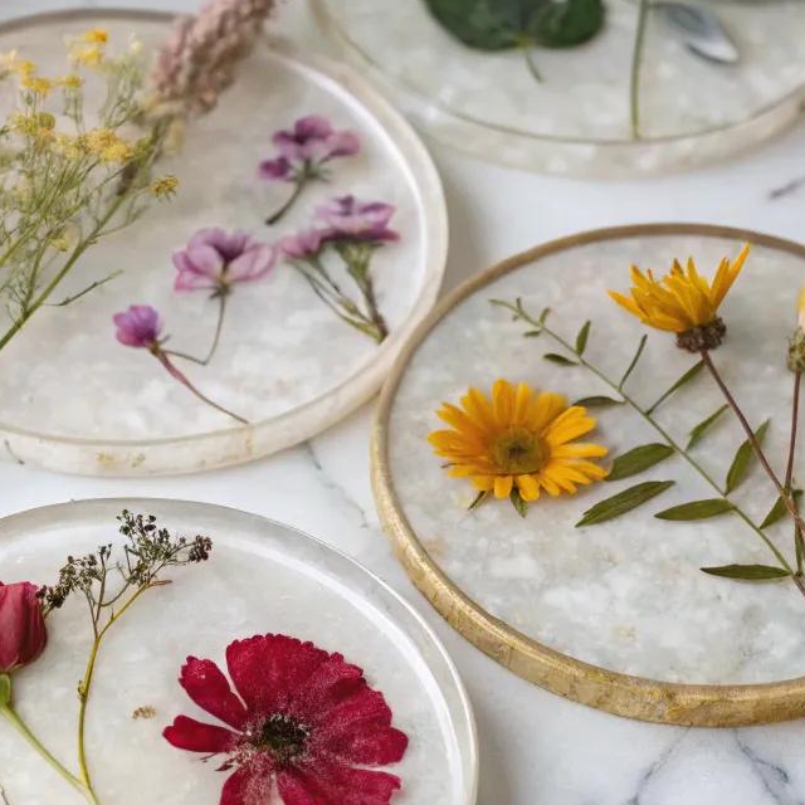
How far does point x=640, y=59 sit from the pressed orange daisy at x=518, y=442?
100mm
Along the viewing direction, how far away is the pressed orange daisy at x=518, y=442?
503mm
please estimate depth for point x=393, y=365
515mm
